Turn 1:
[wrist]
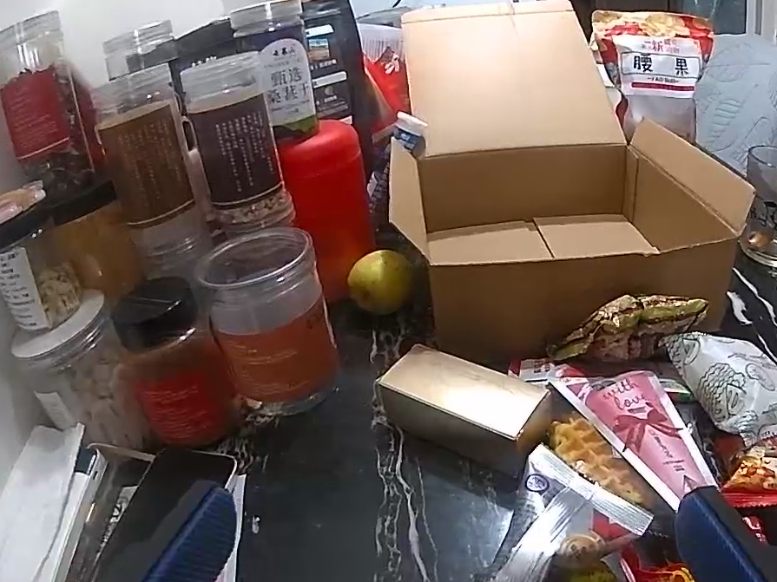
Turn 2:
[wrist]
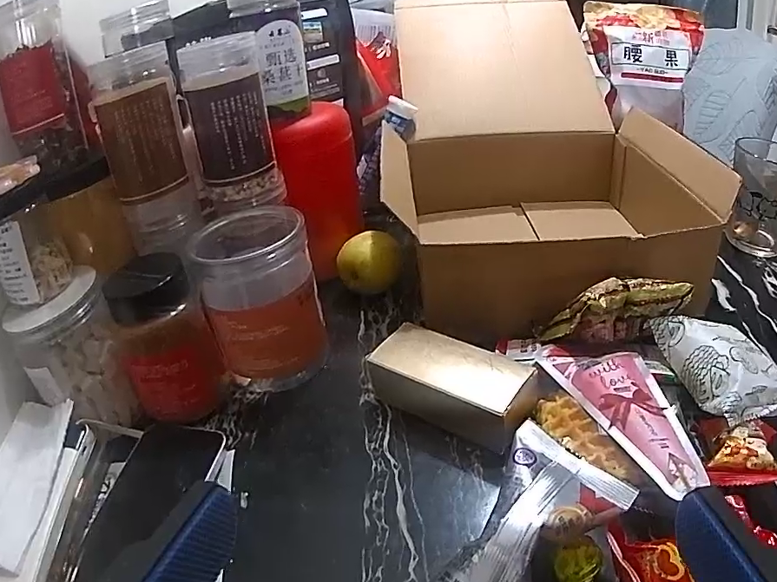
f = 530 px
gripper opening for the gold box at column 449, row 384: 5.6 cm
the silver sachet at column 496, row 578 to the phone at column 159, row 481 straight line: 22.1 cm
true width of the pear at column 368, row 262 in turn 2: 5.4 cm
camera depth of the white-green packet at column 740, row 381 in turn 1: 28.8 cm
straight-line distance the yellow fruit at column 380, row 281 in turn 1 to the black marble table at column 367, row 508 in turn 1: 19.6 cm
